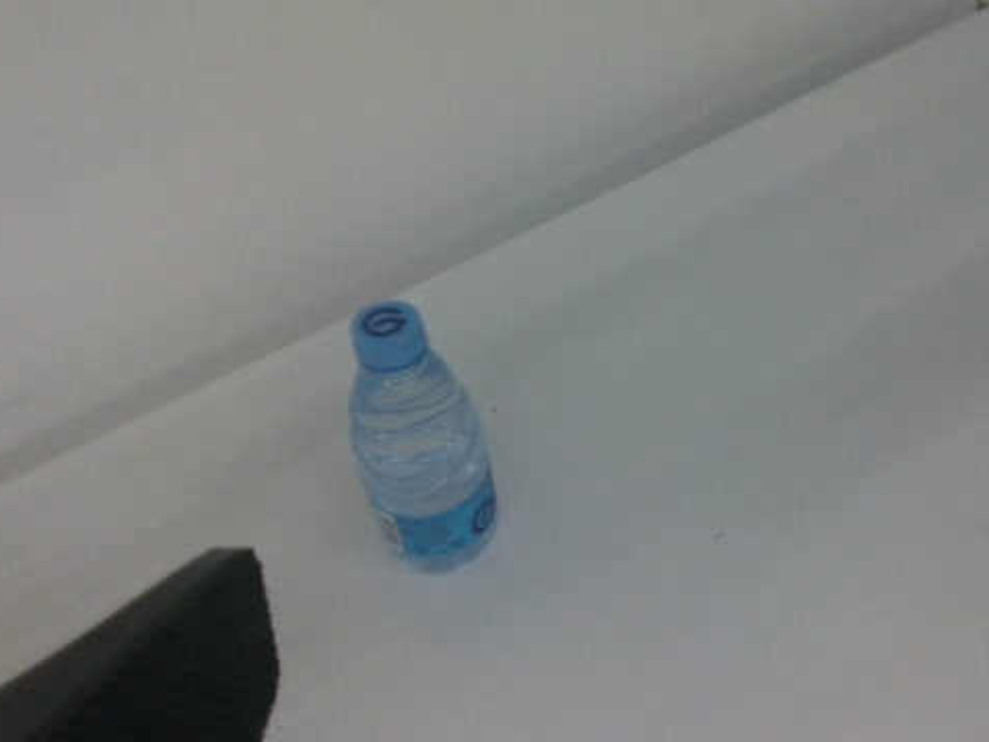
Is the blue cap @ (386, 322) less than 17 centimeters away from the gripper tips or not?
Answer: No
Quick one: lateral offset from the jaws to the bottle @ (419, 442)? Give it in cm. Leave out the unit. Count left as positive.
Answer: +8.5
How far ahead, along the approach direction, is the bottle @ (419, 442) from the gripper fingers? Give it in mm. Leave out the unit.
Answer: 287
